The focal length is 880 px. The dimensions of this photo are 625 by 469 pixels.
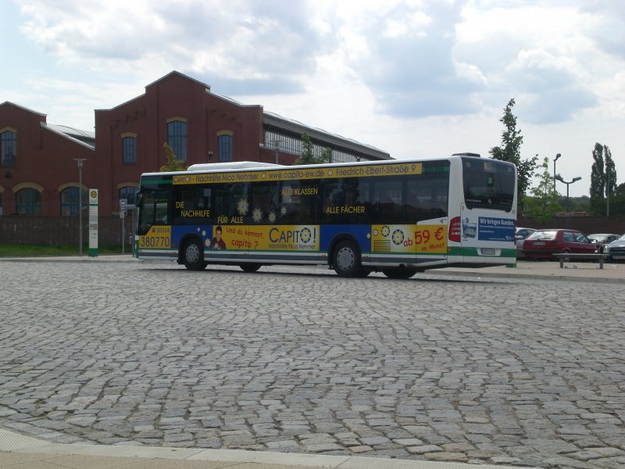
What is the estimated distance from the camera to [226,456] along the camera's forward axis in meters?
5.38

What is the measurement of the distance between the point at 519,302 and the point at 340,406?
9659mm

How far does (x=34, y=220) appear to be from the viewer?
6200 cm

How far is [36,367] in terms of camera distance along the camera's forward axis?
29.4 feet

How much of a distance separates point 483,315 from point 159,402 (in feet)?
23.9

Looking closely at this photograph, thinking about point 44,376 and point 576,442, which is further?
point 44,376

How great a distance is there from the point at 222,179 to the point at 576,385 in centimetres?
2084

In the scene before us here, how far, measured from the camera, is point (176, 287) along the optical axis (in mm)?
19875

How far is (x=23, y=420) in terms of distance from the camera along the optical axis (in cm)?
677

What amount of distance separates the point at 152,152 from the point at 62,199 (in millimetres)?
8475

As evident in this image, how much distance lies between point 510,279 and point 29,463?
2260 centimetres

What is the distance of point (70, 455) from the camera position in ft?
17.9

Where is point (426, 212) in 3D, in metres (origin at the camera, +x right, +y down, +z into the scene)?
(2.99, -0.58, 22.97)

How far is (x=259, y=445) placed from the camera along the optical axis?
5.82 metres

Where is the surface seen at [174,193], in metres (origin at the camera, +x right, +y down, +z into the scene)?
(-4.52, -1.34, 28.83)

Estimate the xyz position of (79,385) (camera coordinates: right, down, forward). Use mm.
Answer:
(-2130, 1380, 8031)

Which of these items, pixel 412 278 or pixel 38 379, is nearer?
pixel 38 379

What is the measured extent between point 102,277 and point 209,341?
1430cm

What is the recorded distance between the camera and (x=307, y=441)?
590 cm

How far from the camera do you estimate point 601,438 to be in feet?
19.3

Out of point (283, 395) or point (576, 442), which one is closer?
point (576, 442)

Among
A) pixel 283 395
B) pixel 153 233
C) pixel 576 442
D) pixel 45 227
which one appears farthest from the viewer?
pixel 45 227

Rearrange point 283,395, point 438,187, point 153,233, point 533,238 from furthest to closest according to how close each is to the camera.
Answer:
1. point 533,238
2. point 153,233
3. point 438,187
4. point 283,395
